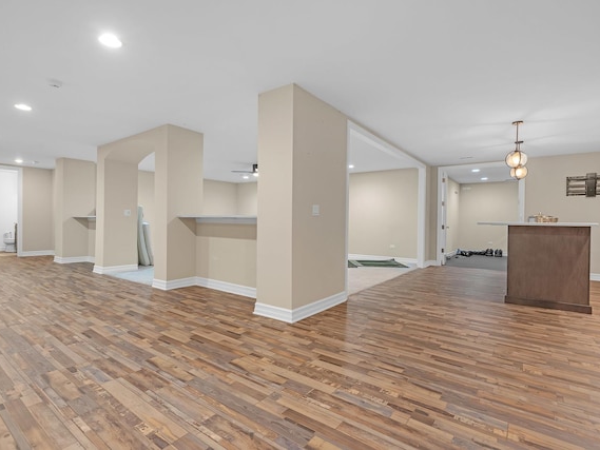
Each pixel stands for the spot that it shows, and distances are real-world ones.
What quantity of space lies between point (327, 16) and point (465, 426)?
264 cm

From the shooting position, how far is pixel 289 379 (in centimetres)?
210

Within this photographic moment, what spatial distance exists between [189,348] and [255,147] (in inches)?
184

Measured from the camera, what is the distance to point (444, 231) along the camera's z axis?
8.43 metres

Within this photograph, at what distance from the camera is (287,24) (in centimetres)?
231

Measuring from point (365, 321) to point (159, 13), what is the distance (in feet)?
10.6

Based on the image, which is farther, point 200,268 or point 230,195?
point 230,195

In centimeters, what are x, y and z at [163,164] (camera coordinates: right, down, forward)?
(-204, -90, 469)

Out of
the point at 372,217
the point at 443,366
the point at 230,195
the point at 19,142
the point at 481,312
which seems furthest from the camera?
the point at 230,195

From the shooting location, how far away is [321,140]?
3760 mm

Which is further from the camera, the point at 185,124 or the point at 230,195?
the point at 230,195

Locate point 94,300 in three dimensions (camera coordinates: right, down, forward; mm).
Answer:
(-2619, 965, 3967)

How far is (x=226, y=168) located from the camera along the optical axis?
907cm

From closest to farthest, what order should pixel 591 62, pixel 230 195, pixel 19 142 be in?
pixel 591 62 → pixel 19 142 → pixel 230 195

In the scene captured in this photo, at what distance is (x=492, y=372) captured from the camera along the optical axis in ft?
7.51

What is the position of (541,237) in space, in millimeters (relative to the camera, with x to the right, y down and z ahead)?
(3110, 163, 4218)

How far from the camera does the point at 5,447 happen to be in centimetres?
141

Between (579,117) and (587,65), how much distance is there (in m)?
1.74

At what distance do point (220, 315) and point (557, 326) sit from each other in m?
3.54

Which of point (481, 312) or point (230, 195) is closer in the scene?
point (481, 312)

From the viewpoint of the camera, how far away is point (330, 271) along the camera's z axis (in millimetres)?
3995

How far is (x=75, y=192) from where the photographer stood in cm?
743

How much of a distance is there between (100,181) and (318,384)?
19.2 ft
